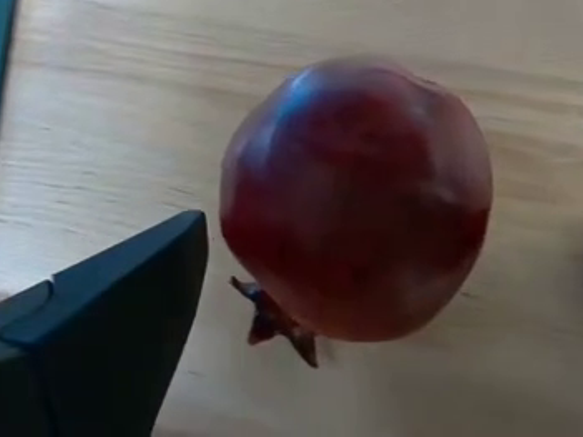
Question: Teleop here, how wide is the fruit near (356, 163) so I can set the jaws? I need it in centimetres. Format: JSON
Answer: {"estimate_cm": 4.4}

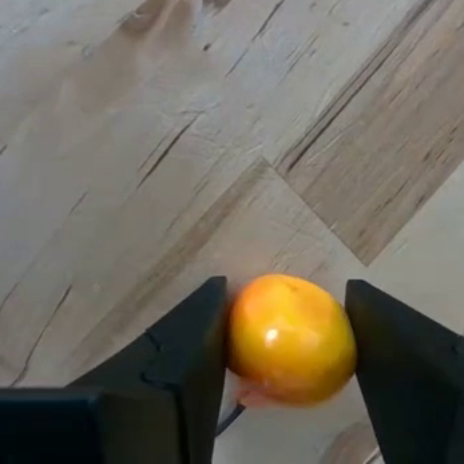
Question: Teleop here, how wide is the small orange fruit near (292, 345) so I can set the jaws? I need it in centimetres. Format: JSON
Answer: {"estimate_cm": 2.6}

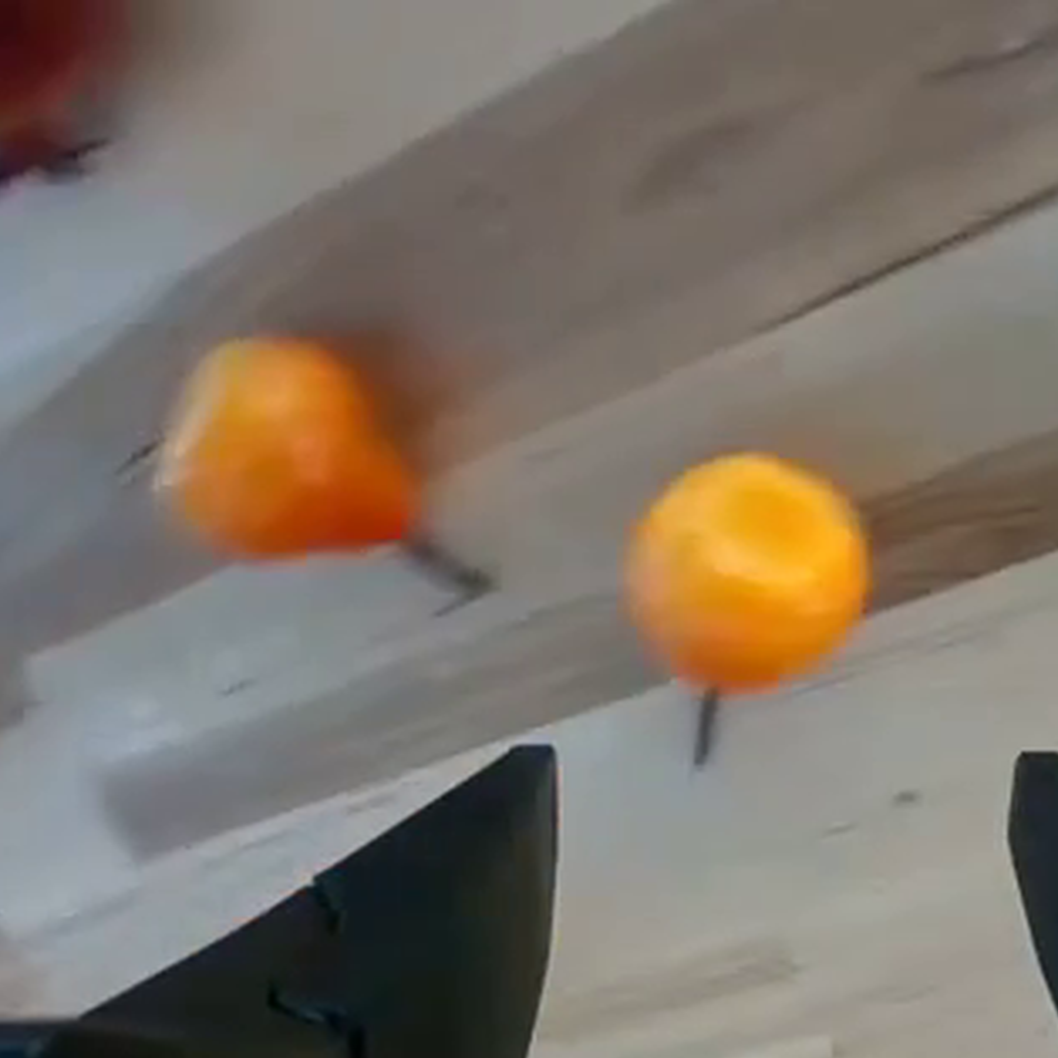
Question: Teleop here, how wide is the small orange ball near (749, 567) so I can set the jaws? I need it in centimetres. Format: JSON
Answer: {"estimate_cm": 3.1}

